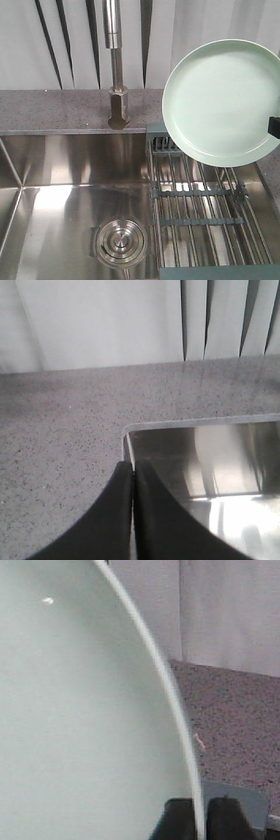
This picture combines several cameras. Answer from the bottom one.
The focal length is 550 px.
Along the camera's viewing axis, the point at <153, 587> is 20.7 in out.
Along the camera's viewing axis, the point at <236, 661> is 21.9 in out.
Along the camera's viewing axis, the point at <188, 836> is 3.8 in out.
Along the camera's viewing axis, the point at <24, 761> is 6.0 in out.
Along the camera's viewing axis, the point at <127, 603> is 4.9 in out.
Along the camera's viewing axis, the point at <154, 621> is 21.8 in out.
